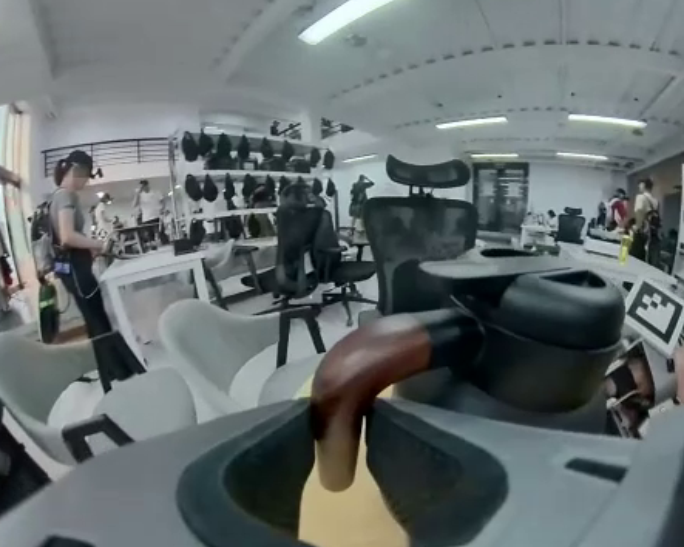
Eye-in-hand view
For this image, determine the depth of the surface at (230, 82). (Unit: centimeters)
236.2 centimeters
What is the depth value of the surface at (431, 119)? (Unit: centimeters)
422.6 centimeters
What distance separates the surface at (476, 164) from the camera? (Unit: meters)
5.264 meters
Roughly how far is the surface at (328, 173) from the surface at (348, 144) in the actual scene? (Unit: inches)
109.3 inches
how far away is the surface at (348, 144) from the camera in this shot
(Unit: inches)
208.4 inches
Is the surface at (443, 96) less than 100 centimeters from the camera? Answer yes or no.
no
